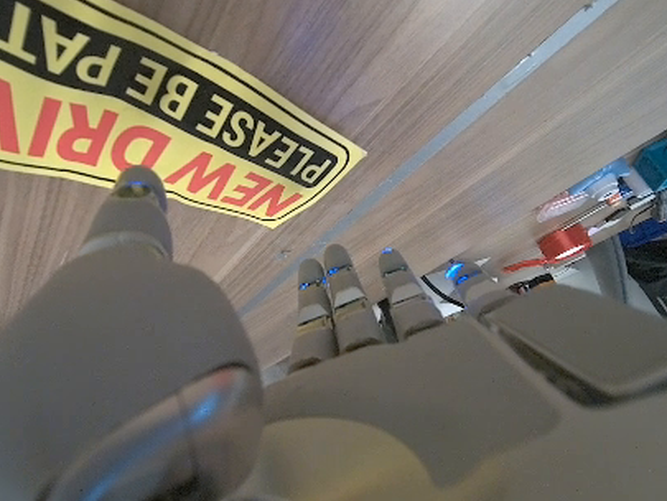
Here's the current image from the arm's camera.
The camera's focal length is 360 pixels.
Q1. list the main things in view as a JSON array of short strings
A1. ["grey robot hand", "yellow sign with red and black print", "wood-grain surface", "grey strip", "red object", "black cable"]

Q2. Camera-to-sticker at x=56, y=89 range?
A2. Close to 0.146m.

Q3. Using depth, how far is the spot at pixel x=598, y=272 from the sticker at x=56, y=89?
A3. Close to 1.665m.

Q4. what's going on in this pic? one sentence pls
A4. A grey robotic hand with blue lights on its fingers reaches over a wood-grain surface with a yellow printed sign on it and some clutter off to the right.

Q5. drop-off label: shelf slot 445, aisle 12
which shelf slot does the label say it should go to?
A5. Slot 445

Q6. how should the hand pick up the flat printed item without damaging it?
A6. Lift an edge gently, don't crease it

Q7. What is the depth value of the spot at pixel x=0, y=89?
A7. Roughly 0.137m from the viewpoint.

